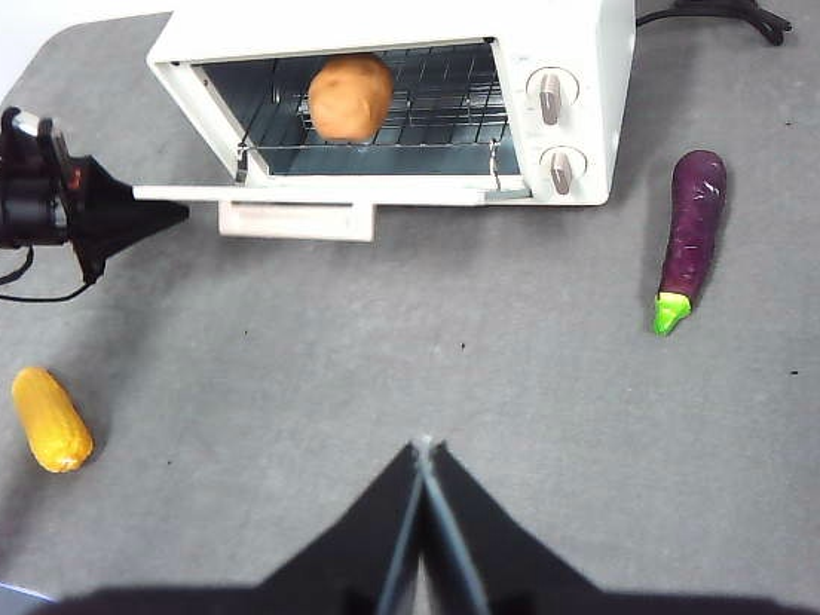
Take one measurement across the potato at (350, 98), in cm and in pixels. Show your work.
True size ≈ 6.9 cm
Edge pixels: (308, 98), (392, 98)
Apparent size = 392 - 308 = 84 px
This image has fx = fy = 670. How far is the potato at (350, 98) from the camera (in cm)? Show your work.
Depth = focal length × true size / apparent size = 670 × 6.9 / 84 = 55.0 cm
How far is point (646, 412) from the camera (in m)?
0.50
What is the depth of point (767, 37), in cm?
65.5
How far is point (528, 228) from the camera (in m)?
0.62
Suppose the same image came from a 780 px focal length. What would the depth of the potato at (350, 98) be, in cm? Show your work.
Depth = focal length × true size / apparent size = 780 × 6.9 / 84 = 64.1 cm
